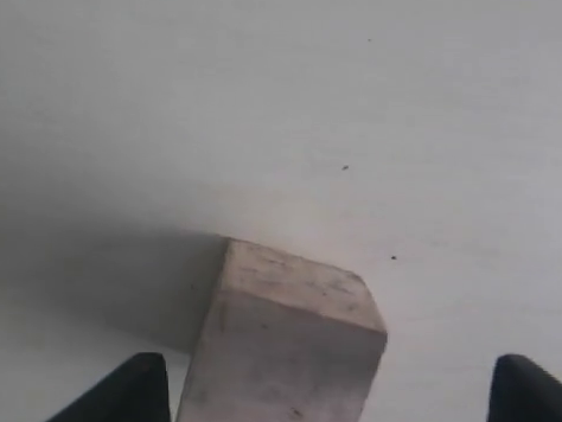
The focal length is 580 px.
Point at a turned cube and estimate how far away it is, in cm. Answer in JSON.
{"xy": [286, 358], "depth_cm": 12.4}
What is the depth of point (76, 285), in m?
0.156
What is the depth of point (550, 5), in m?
0.150
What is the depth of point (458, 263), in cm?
16.7
